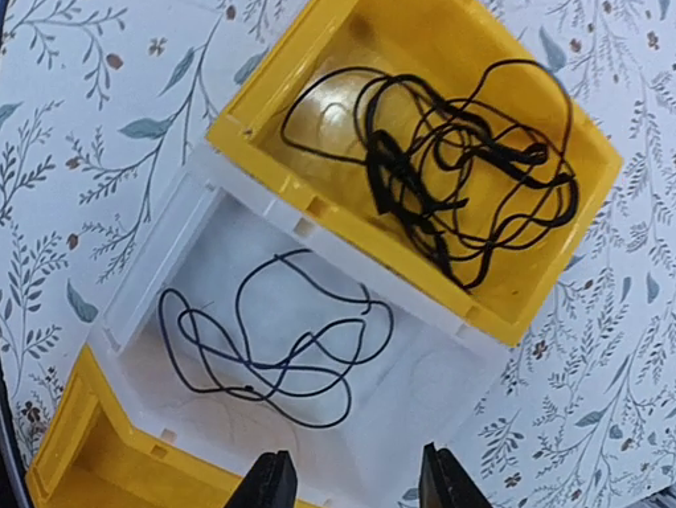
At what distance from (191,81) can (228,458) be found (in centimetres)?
19.3

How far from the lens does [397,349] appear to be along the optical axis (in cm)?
28.0

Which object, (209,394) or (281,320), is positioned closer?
(209,394)

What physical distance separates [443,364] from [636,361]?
0.824ft

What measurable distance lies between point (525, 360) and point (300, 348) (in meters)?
0.170

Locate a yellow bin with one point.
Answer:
(578, 143)

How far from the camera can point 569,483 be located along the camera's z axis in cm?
36.1

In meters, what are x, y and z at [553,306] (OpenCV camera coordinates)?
(0.160, 0.040, 0.308)

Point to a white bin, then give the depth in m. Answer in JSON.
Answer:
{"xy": [453, 381], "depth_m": 0.217}

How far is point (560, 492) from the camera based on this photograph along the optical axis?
361mm

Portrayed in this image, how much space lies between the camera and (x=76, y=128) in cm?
21.5

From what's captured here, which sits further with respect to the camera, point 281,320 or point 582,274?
point 582,274

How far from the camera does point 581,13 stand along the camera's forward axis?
10.52 inches

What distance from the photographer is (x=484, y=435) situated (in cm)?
31.9

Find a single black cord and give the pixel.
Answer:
(274, 348)

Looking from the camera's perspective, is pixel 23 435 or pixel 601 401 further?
pixel 601 401

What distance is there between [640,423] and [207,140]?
1.547ft

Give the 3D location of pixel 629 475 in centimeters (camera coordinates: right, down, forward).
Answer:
(32.2, 25.1, 38.9)

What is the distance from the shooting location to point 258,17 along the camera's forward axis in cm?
22.5

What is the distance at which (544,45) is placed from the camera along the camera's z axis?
10.46 inches
